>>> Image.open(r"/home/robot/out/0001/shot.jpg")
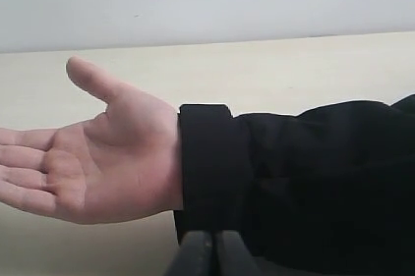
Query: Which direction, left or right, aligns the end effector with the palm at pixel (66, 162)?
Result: Left
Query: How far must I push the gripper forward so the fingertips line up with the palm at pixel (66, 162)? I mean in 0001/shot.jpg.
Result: 17.9 cm
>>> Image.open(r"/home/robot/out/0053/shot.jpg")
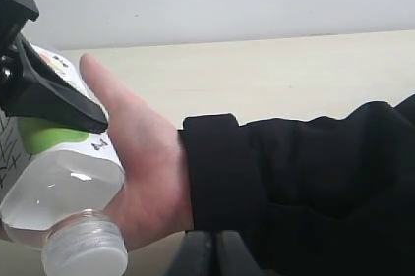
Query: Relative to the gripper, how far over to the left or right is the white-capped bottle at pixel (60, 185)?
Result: Left by 7.4 cm
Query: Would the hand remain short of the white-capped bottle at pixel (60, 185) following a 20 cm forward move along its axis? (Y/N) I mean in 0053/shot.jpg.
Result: N
